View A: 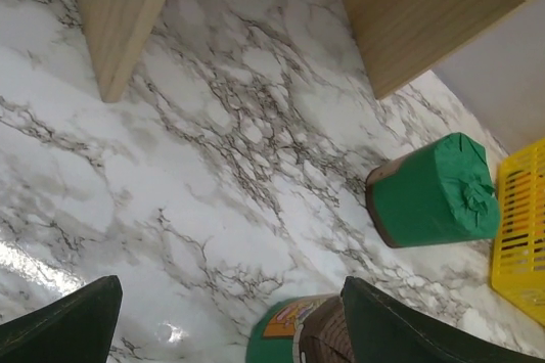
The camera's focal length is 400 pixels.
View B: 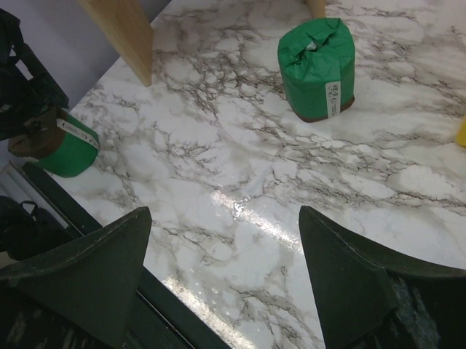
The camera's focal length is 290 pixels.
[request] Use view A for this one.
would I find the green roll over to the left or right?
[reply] right
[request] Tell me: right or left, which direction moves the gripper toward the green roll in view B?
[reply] right
